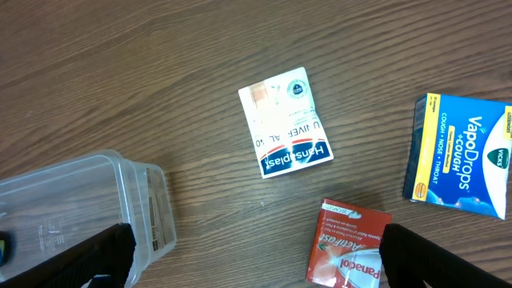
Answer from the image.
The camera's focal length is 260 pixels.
How far in the gripper's pointing direction does the container at column 98, row 190 lie beyond the fingertips? 0.228 m
What's the left-right separation from the fingertips to the container at column 98, row 190? 0.219 m left
